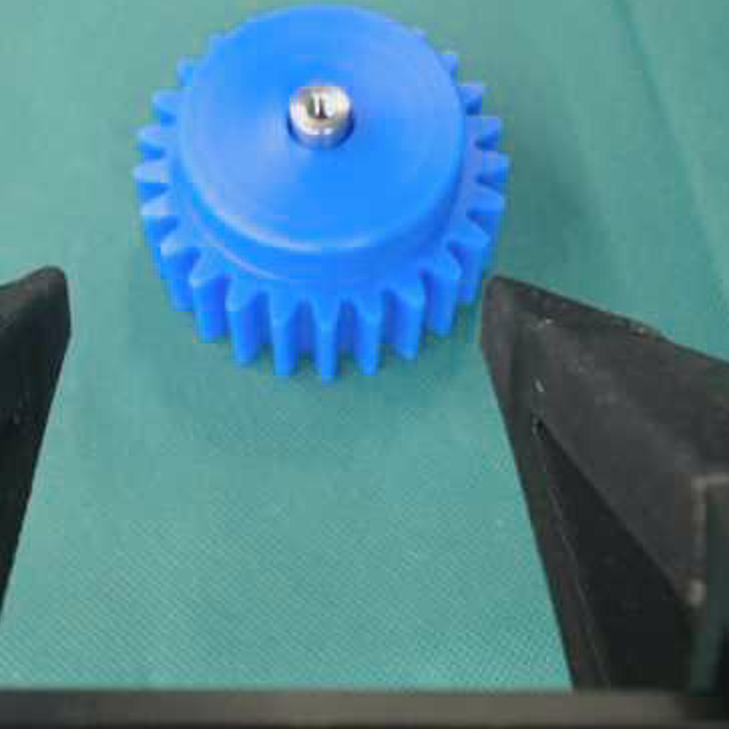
Depth estimate for the medium gear, please.
=> 0.257 meters.
Is the medium gear's width under 0.04 meters?
=> No.
What's the z-distance of the shaft from the camera?
=> 0.260 meters.
Let's figure out how wide the shaft is.
=> 0.013 meters.
